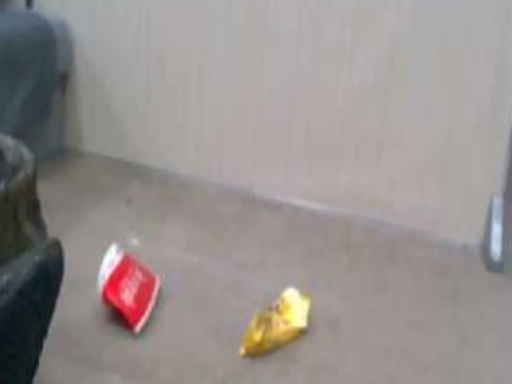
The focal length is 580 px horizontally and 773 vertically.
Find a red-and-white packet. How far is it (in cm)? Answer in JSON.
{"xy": [130, 286], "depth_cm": 96.4}
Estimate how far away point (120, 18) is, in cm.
157.1
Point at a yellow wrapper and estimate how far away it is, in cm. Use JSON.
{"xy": [285, 321], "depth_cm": 99.4}
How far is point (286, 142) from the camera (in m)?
1.57
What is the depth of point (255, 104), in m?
1.56
